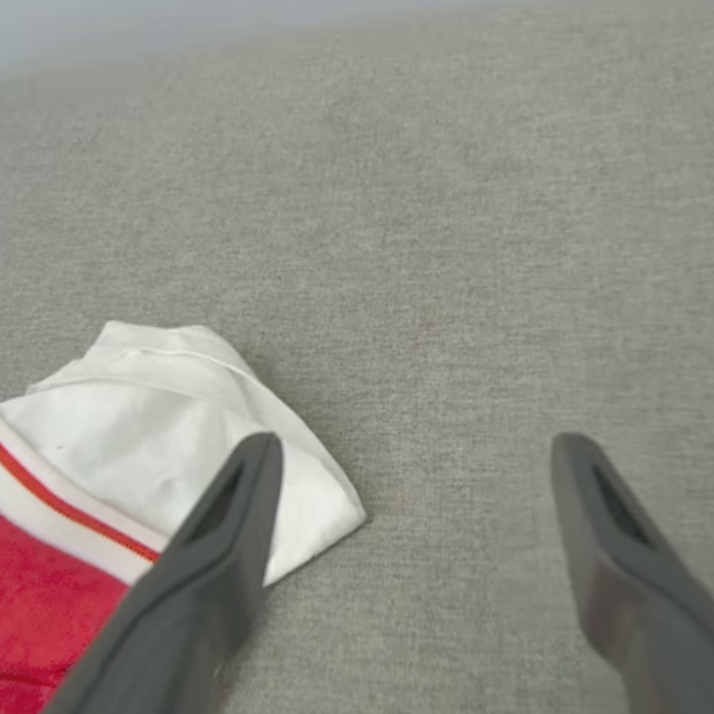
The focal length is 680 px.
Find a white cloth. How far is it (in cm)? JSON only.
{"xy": [139, 415], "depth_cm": 18.6}
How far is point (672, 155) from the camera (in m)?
0.235
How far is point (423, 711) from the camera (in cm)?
17.1
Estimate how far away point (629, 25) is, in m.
0.277
